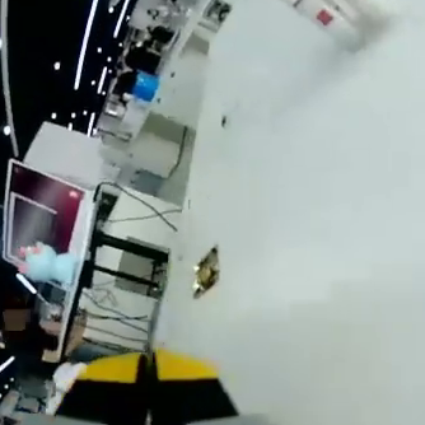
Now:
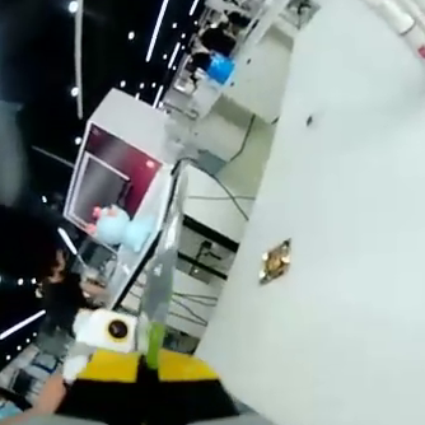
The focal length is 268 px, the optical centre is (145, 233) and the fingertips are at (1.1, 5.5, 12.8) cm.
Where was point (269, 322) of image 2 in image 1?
[207, 335]
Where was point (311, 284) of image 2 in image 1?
[243, 287]
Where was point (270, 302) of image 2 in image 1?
[206, 314]
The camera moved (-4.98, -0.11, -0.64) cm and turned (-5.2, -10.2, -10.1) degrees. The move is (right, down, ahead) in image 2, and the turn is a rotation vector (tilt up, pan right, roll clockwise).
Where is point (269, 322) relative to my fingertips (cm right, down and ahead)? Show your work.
Same point in image 1: (207, 335)
Lens distortion: too large to triangulate
Estimated depth ~ 30.8 cm
Right of the camera ~ 16.2 cm
Down from the camera ~ 11.7 cm
From the fingertips = (right, down, depth) - fingertips = (16.2, 11.7, 30.8) - (1.1, 5.5, 12.8) = (15.1, 6.2, 18.0) cm
If I closed now, would that point be between the fingertips? no
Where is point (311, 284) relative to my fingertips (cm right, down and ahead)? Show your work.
Same point in image 1: (243, 287)
Lens distortion: too large to triangulate
Estimated depth ~ 26.6 cm
Right of the camera ~ 19.5 cm
Down from the camera ~ 6.0 cm
From the fingertips = (right, down, depth) - fingertips = (19.5, 6.0, 26.6) - (1.1, 5.5, 12.8) = (18.4, 0.5, 13.8) cm
If I closed now, would that point be between the fingertips? no
